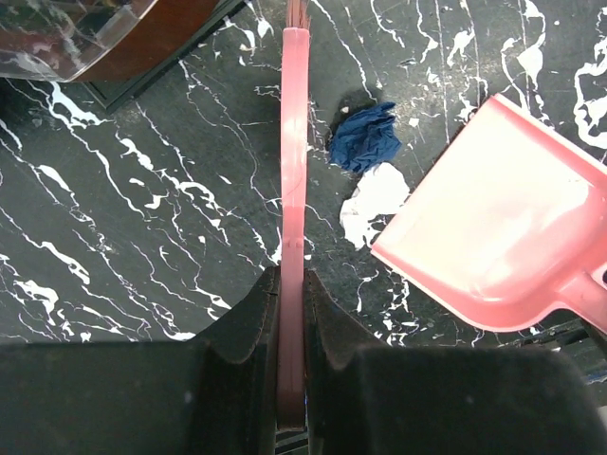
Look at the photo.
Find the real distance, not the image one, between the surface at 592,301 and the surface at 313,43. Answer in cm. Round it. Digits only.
25

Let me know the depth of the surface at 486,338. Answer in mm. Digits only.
367

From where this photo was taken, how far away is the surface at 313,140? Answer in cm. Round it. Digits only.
27

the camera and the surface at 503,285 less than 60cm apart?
yes

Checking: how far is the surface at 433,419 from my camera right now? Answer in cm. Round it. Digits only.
3

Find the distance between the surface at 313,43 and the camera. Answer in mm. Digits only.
234

